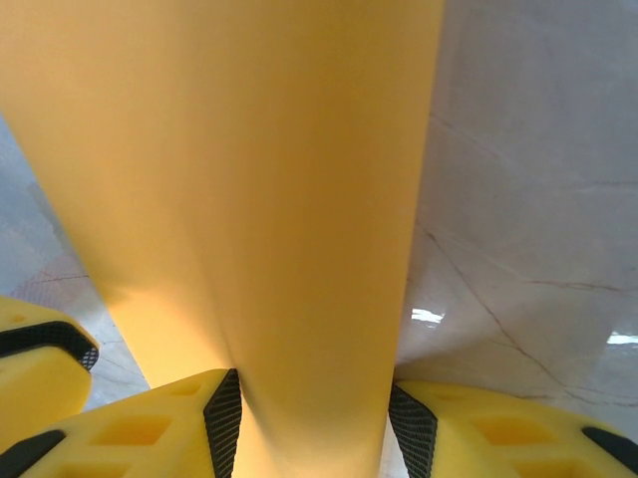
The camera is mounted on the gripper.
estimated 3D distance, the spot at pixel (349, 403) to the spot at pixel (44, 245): 9.0 cm
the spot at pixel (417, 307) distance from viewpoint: 7.0 cm
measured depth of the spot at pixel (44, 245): 10.5 cm
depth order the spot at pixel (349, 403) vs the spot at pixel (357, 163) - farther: the spot at pixel (349, 403)
